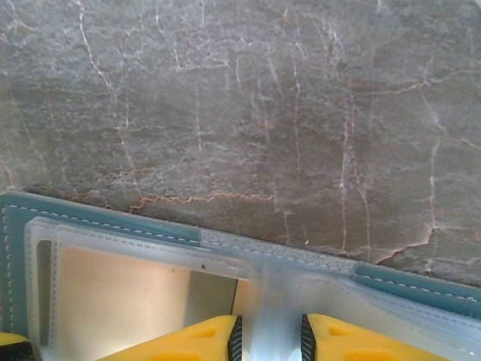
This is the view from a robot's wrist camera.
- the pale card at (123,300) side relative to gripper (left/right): left
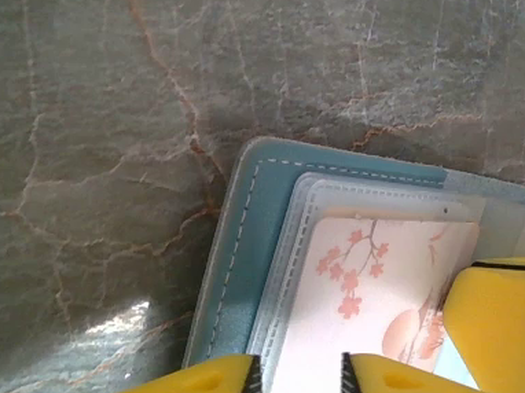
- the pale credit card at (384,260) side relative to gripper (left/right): right
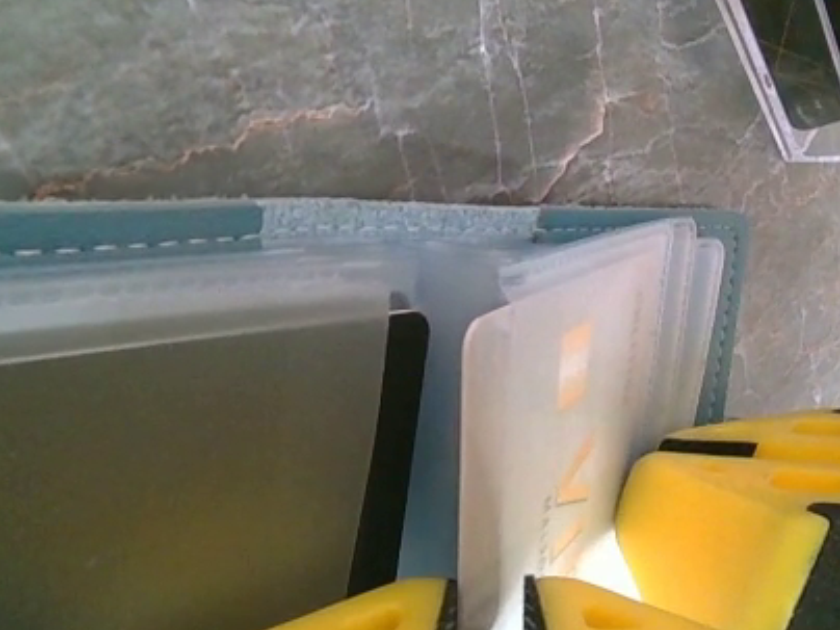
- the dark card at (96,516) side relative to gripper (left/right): left
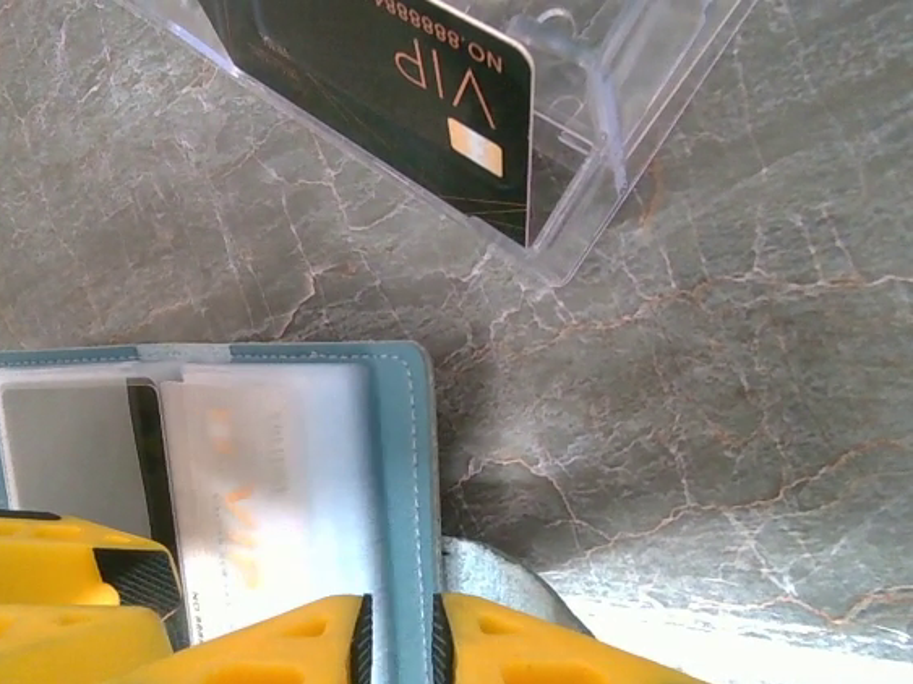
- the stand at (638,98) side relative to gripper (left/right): right
